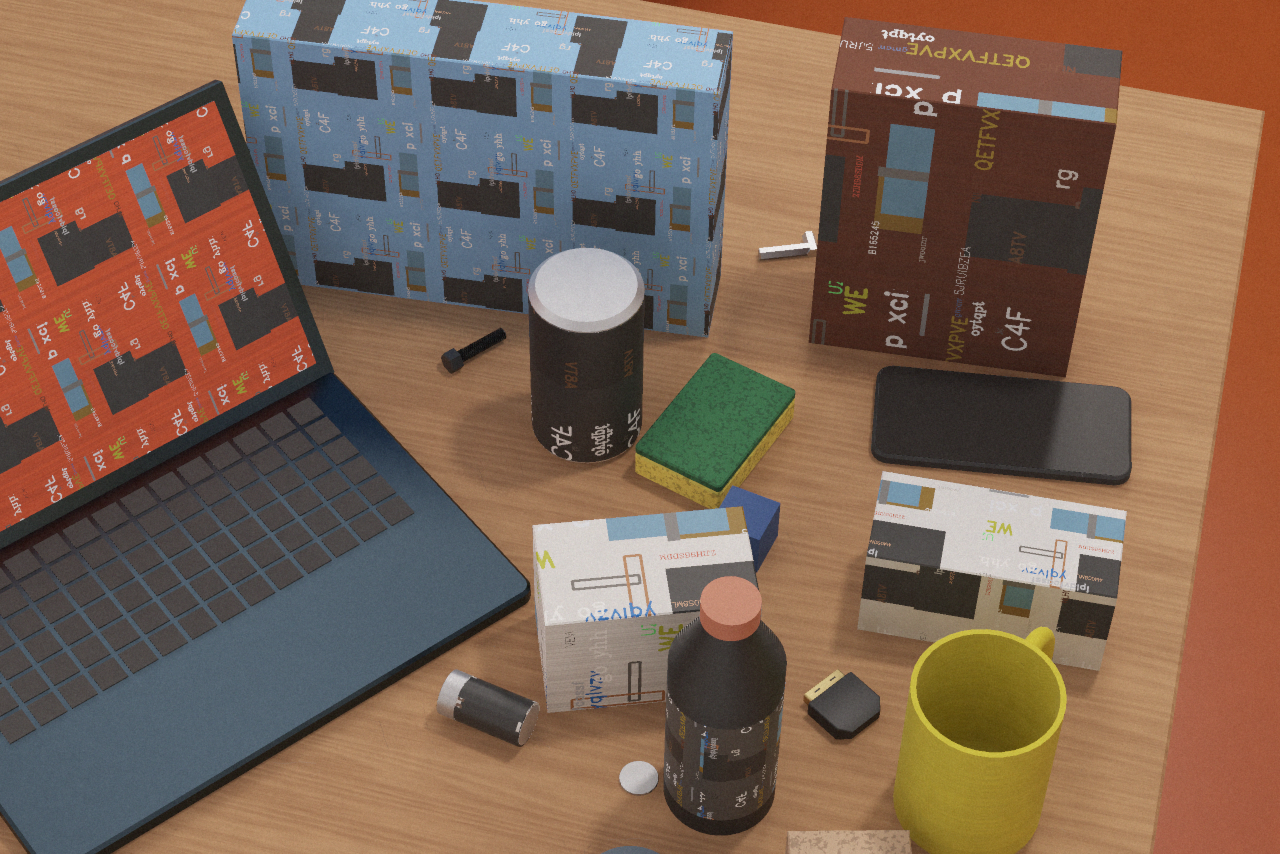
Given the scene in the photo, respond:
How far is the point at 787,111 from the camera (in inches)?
69.30

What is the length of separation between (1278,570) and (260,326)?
1.256 meters

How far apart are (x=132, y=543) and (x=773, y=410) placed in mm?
380

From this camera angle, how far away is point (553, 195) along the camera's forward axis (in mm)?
1553

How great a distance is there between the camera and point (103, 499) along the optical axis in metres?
1.519

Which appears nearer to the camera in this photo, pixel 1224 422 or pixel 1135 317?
pixel 1135 317

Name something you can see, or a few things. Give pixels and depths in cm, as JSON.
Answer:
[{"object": "sponge", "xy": [714, 431], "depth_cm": 154.1}, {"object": "coin", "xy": [638, 778], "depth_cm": 141.1}]

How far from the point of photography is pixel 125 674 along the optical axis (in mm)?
1438

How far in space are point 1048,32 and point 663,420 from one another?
1.566 metres

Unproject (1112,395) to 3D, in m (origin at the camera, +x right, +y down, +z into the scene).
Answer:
(0.285, -0.019, 1.586)

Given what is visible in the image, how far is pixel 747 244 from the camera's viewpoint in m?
1.678

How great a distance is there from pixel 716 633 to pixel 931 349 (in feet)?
1.260

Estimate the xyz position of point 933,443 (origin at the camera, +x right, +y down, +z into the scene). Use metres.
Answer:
(0.174, 0.010, 1.560)

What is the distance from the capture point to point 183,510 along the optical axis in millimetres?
1513

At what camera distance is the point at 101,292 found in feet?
4.905

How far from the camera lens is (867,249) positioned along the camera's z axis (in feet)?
5.094

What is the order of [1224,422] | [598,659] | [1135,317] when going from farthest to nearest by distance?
[1224,422], [1135,317], [598,659]

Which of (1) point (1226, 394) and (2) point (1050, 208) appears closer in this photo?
(2) point (1050, 208)
